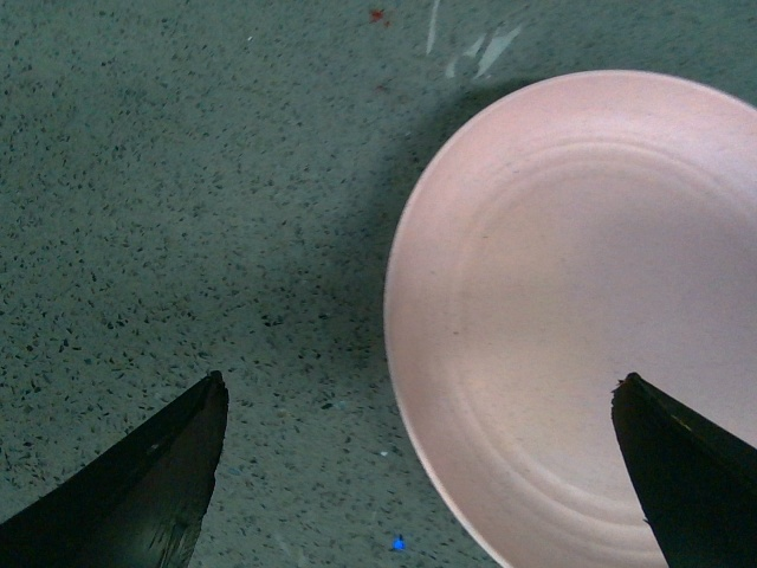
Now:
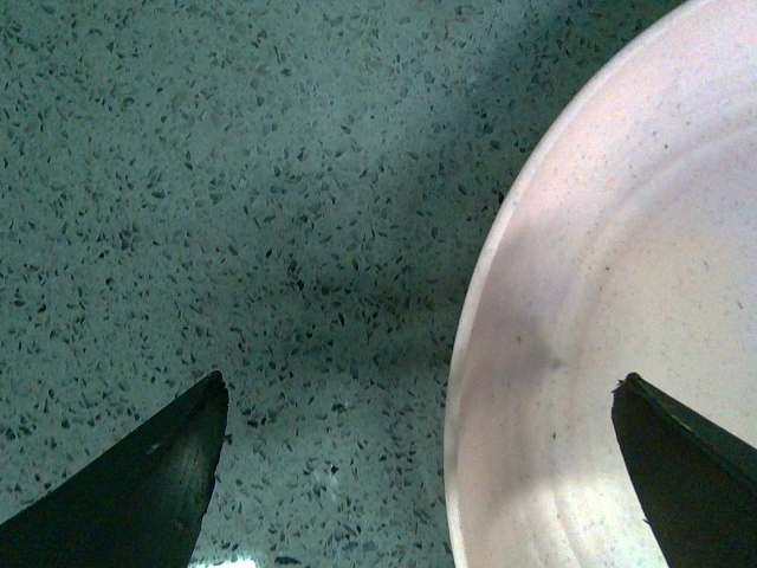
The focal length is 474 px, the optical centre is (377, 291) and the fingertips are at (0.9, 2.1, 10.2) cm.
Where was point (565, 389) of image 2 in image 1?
[462, 306]
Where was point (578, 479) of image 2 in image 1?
[471, 361]
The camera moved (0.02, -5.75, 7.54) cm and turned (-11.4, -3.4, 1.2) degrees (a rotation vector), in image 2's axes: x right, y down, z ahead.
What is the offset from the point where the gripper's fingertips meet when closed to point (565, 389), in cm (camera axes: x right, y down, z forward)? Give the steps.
Match in image 1: (462, 306)
Lens distortion: small
With the camera's turn undone = (462, 306) rotated by (11.4, 3.4, -1.2) degrees = (492, 208)
Parallax in y = 208 − 389 = -181 px
Pixels from centre = 208 − 291 = -83 px
Depth = (focal length × move down − pixels from centre × move ahead) ÷ parallax = (474 × (-5.75) − (-83) × 7.54) ÷ (-181) = (-2725.5 − (-625.82)) ÷ (-181) = -2099.68 ÷ (-181) = 11.6 cm
Right of the camera = (x − centre x) × depth ÷ focal length = (565 − 377) × 11.6 ÷ 474 = 4.6 cm
Down from the camera = (y − centre y) × depth ÷ focal length = (389 − 291) × 11.6 ÷ 474 = 2.4 cm
Offset = (right, down, depth) − fingertips = (4.6, 2.4, 11.6) − (0.9, 2.1, 10.2) = (3.7, 0.3, 1.4) cm
Between the fingers? maybe
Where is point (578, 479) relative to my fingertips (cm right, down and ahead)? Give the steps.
Match in image 1: (471, 361)
Lens distortion: small
With the camera's turn undone = (471, 361) rotated by (11.4, 3.4, -1.2) degrees = (500, 264)
Parallax in y = 264 − 479 = -215 px
Pixels from centre = 264 − 291 = -27 px
Depth = (focal length × move down − pixels from centre × move ahead) ÷ parallax = (474 × (-5.75) − (-27) × 7.54) ÷ (-215) = (-2725.5 − (-203.58)) ÷ (-215) = -2521.92 ÷ (-215) = 11.7 cm
Right of the camera ≈ 5.1 cm
Down from the camera ≈ 4.8 cm
Offset = (right, down, depth) − fingertips = (5.1, 4.8, 11.7) − (0.9, 2.1, 10.2) = (4.2, 2.7, 1.5) cm
Between the fingers? no
